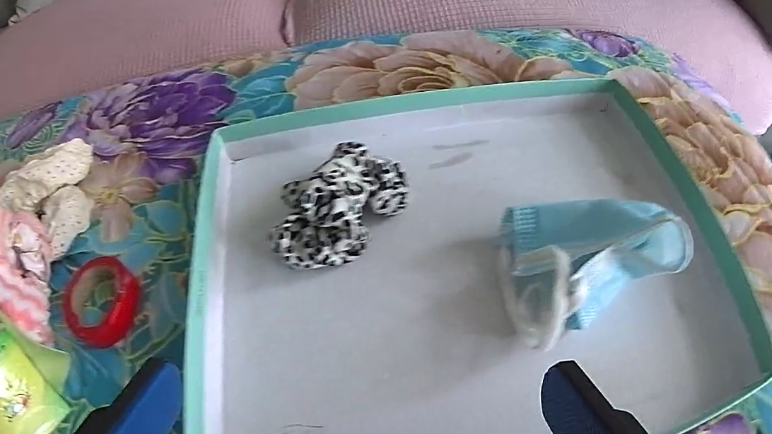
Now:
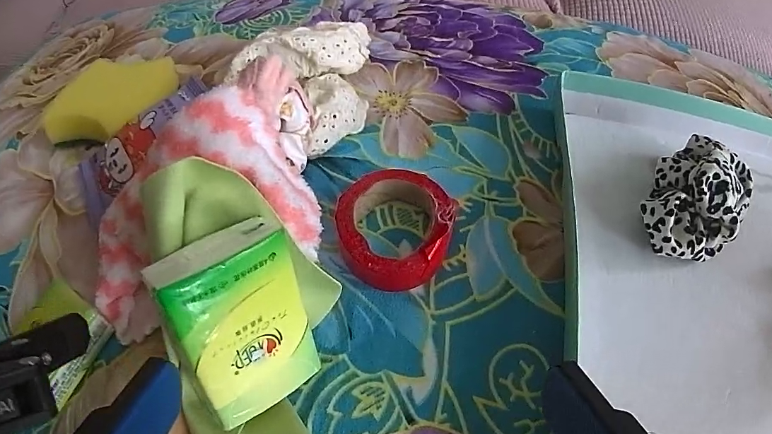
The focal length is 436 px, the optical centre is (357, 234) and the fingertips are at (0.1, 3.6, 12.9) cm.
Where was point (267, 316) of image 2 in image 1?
[15, 383]
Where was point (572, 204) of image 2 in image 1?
[195, 256]
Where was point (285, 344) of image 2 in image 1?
[34, 398]
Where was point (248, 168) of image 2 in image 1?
out of view
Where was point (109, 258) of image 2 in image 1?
out of view
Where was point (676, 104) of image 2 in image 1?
[339, 116]
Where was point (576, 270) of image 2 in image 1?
[194, 310]
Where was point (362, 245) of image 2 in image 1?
[76, 321]
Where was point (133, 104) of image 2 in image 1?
out of view
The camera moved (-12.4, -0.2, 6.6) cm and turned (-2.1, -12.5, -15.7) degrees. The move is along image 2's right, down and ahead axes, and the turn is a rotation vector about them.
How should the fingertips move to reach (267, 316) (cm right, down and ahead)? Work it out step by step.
In image 1: (15, 383)
Lens distortion: too large to triangulate
Estimated depth: about 13.8 cm
Right of the camera = (x - centre x) * depth / focal length = (267 - 357) * 13.8 / 436 = -2.8 cm
Down from the camera = (y - centre y) * depth / focal length = (316 - 234) * 13.8 / 436 = 2.6 cm
Offset = (right, down, depth) - fingertips = (-2.8, 2.6, 13.8) - (0.1, 3.6, 12.9) = (-2.9, -1.0, 0.9) cm
Between the fingers? maybe
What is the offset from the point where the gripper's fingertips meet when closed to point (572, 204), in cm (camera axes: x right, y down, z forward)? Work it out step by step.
In image 1: (195, 256)
Lens distortion: too large to triangulate
Estimated depth: about 16.7 cm
Right of the camera: about 9.0 cm
Down from the camera: about -1.3 cm
Offset = (right, down, depth) - fingertips = (9.0, -1.3, 16.7) - (0.1, 3.6, 12.9) = (8.9, -4.9, 3.8) cm
Between the fingers? no
